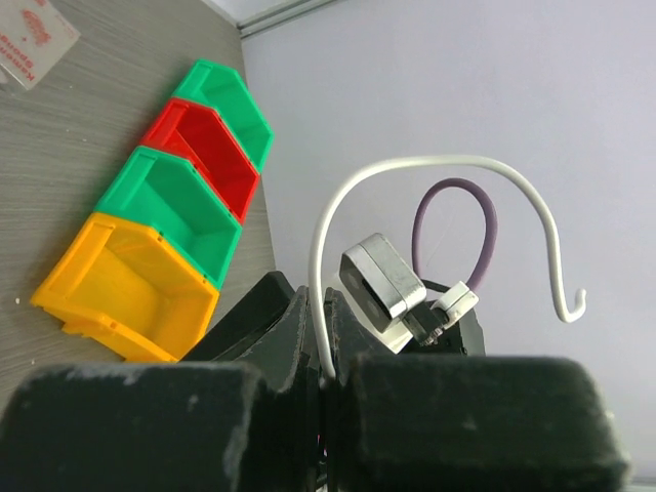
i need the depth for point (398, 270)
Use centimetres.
19.7
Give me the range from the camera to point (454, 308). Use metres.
0.207
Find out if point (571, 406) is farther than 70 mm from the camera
no
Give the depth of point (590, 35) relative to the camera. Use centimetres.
68.4
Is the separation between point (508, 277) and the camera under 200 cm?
yes
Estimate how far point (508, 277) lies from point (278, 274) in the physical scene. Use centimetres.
63.0
